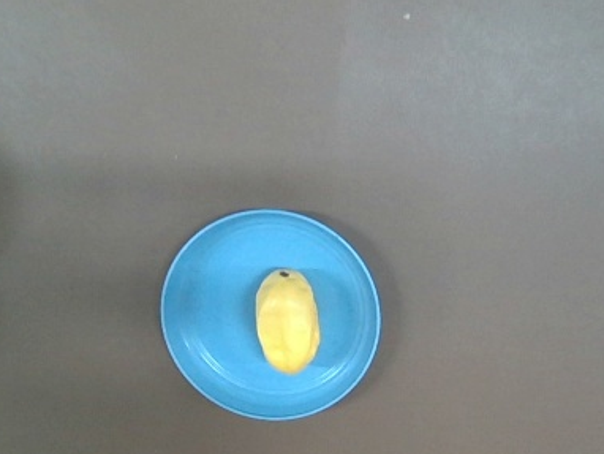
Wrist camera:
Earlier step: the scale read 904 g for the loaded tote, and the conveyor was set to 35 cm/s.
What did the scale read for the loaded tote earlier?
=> The scale read 904 g for the loaded tote.
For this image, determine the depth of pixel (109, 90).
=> 55.4 centimetres
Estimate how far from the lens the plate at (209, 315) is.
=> 56.8 centimetres
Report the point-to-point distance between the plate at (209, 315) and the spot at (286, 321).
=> 10.2 centimetres
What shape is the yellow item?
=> Oval and elongated
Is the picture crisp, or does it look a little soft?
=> A little soft
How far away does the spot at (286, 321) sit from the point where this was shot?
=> 49.7 centimetres
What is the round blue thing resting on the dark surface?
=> A plate
